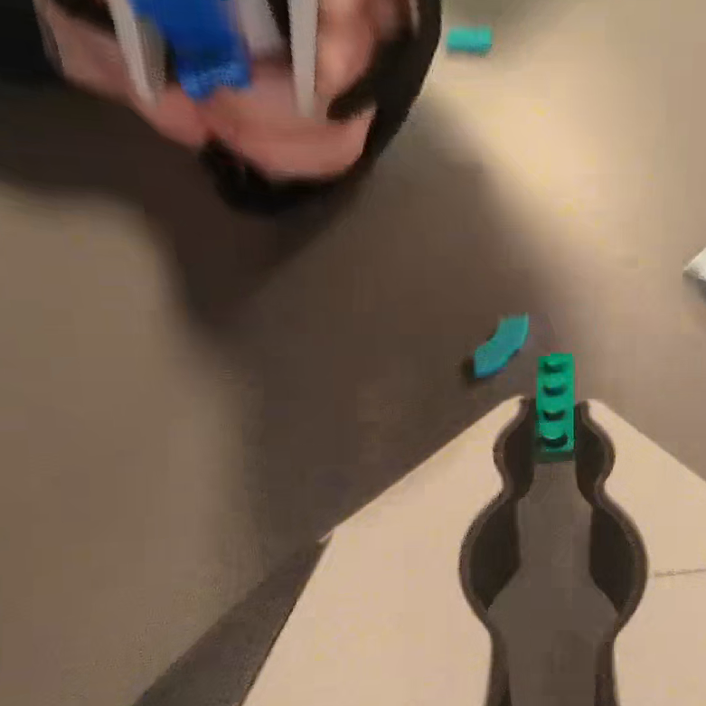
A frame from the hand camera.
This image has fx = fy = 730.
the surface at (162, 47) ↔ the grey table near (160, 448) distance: 4.2 inches
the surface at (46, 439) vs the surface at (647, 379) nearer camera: the surface at (647, 379)
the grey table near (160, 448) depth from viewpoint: 9.1 inches
